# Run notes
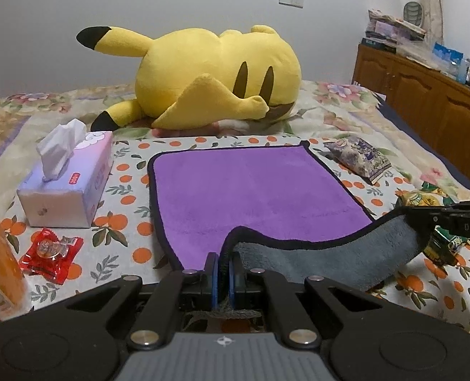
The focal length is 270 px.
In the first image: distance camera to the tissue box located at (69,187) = 9.7 inches.
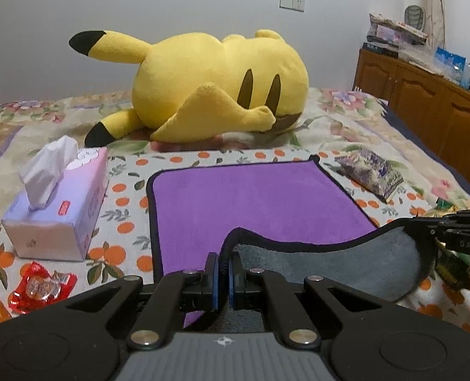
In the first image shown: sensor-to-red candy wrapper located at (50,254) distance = 8.6 inches.
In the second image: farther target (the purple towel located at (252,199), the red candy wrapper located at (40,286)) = The purple towel.
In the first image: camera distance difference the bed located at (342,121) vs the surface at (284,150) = 9.7 inches.
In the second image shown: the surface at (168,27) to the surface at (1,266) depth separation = 41.7 inches.
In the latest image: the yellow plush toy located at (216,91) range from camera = 16.2 inches.
